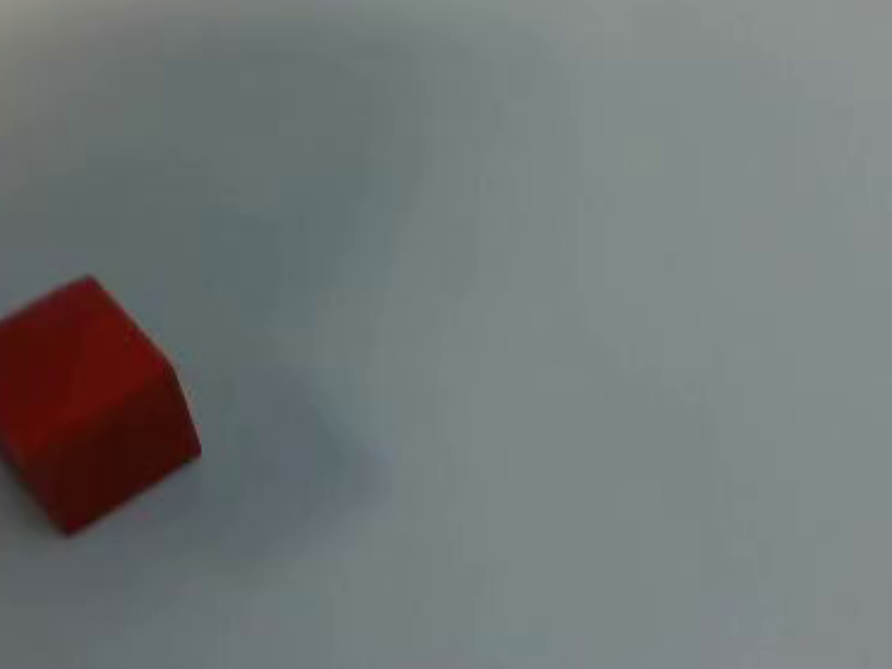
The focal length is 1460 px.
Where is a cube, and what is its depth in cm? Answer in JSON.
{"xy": [75, 401], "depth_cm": 41.6}
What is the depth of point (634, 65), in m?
0.559
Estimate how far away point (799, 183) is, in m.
0.518
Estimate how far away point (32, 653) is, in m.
0.427
